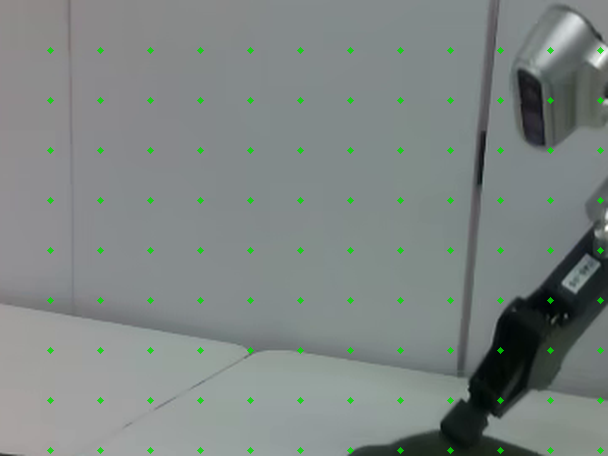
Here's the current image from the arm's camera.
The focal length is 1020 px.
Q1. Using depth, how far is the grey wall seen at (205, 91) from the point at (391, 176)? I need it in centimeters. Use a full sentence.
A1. The segment joining the grey wall seen at (205, 91) and the point at (391, 176) has a length of 17.9 cm.

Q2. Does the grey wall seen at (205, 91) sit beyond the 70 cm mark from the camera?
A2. Yes

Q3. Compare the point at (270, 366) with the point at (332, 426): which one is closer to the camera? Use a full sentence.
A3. Comparing how far the point at (270, 366) and the point at (332, 426) are from the camera, the nearer is the point at (332, 426).

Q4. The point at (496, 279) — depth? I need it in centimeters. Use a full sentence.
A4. From the lens, the point at (496, 279) is about 80.7 cm away.

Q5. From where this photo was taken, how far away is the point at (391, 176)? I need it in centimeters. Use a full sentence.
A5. From the lens, the point at (391, 176) is about 82.9 cm away.

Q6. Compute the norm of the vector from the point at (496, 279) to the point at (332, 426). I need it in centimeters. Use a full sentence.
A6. From the point at (496, 279) to the point at (332, 426) it is 19.8 cm.

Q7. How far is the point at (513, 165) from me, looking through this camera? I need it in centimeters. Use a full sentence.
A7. The distance from the camera to the point at (513, 165) is 78.9 cm.

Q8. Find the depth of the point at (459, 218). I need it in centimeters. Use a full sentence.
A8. From the viewpoint of this photo, the point at (459, 218) is 81.1 cm away.

